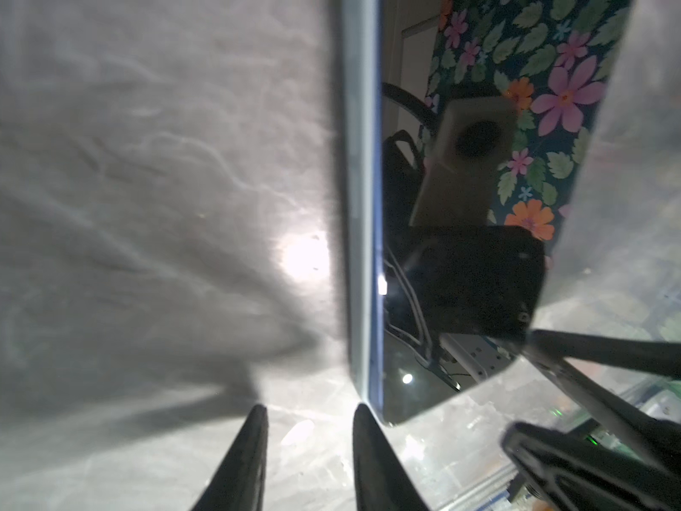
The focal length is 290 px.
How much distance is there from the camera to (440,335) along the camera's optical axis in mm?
98

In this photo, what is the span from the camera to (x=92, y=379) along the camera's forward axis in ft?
0.208

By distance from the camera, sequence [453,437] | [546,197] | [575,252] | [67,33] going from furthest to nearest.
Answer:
1. [453,437]
2. [575,252]
3. [546,197]
4. [67,33]

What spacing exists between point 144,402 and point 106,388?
0.011 meters

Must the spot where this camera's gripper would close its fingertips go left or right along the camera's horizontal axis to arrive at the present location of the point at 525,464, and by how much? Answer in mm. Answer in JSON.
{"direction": "right", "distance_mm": 75}

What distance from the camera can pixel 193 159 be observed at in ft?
0.179

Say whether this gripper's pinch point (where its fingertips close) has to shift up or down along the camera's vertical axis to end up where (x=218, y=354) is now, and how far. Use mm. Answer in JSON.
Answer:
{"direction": "up", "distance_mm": 25}

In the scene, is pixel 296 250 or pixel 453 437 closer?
pixel 296 250

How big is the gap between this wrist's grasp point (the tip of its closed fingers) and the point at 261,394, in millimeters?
18

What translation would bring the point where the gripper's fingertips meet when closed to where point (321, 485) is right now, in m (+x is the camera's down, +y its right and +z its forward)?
(0.059, 0.000, 0.052)

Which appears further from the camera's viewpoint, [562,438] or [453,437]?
[453,437]

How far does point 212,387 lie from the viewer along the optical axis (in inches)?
3.24

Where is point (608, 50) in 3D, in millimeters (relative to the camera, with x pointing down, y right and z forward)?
(-58, 80, 96)

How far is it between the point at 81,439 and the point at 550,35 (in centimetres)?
16.5

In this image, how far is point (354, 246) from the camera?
82mm

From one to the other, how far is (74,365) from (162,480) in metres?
0.057

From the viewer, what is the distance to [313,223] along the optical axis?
7.5cm

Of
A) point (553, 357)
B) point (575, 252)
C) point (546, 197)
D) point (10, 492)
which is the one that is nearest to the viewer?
point (10, 492)

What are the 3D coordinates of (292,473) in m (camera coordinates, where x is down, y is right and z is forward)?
(0.093, -0.023, 0.126)

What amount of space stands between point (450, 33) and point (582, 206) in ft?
0.357

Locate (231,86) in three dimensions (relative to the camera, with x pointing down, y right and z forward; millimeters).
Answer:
(-30, -21, 53)

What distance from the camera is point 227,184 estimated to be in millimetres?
60

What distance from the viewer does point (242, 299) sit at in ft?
0.243

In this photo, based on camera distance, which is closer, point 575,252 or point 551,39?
point 551,39

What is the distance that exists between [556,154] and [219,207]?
0.373 ft

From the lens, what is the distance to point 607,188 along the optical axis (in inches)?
5.57

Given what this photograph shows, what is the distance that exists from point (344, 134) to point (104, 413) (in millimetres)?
91
